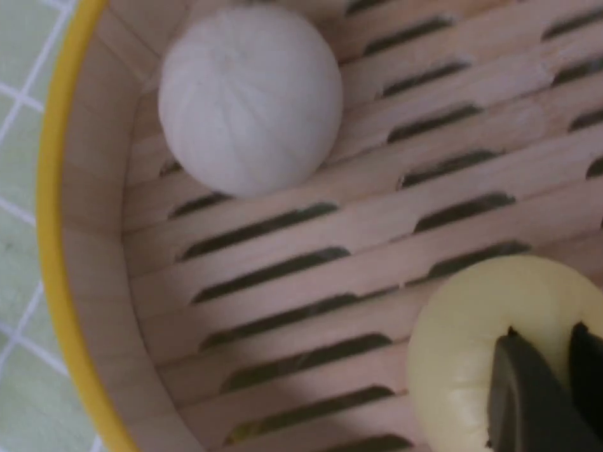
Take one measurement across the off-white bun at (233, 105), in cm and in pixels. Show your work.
True span ≈ 5.2 cm
Endpoints: (162, 127), (340, 72)
Apparent span = √((340 - 162)² + (127 - 72)²) = 186 px
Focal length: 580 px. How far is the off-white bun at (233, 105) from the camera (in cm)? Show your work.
Distance from the camera = focal length × true span / apparent span = 580 × 5.2 / 186 = 16.2 cm
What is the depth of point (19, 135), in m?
0.246
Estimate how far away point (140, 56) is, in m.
0.172
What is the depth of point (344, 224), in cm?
17.2
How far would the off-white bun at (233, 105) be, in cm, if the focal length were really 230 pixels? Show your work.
Distance from the camera = focal length × true span / apparent span = 230 × 5.2 / 186 = 6.4 cm
